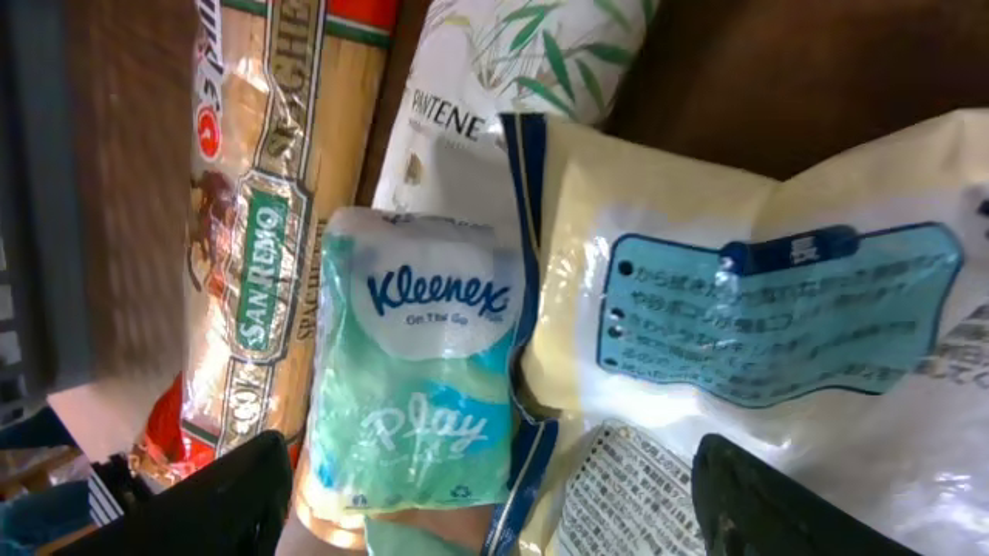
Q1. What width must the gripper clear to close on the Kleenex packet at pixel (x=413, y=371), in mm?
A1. About 44 millimetres

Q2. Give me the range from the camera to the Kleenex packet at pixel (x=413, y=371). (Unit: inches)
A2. About 4.3 inches

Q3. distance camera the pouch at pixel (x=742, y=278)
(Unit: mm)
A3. About 82 millimetres

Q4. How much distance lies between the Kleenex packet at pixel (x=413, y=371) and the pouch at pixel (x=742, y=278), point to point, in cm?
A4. About 6.7 centimetres

